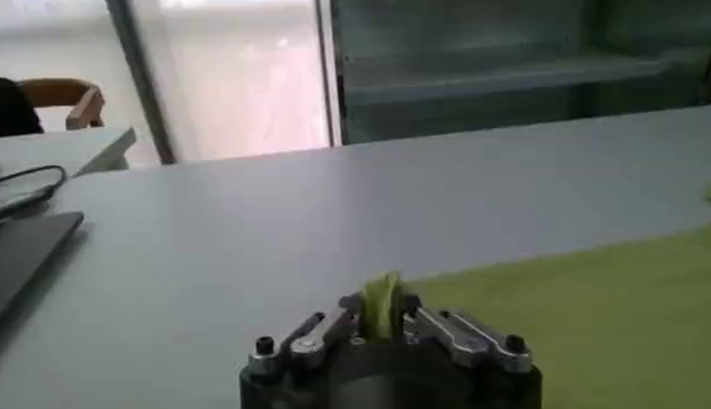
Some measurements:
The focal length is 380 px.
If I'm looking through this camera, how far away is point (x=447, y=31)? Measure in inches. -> 50.2
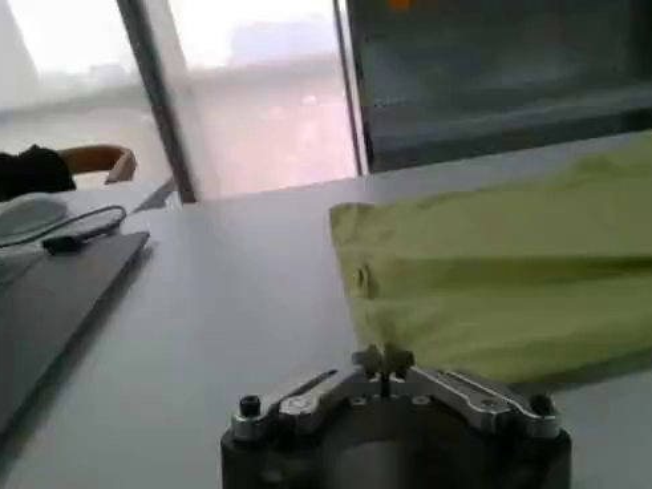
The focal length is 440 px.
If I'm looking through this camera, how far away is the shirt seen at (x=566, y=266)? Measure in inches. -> 11.0
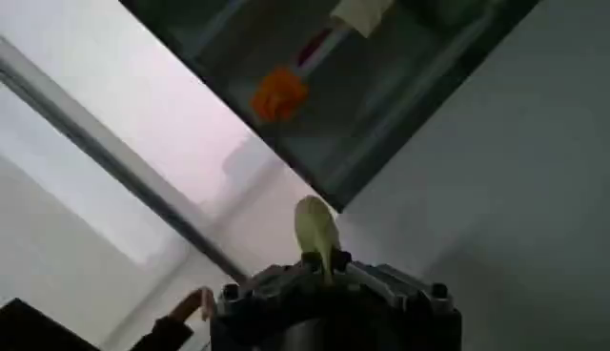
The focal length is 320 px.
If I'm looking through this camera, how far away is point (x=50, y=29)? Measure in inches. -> 61.0
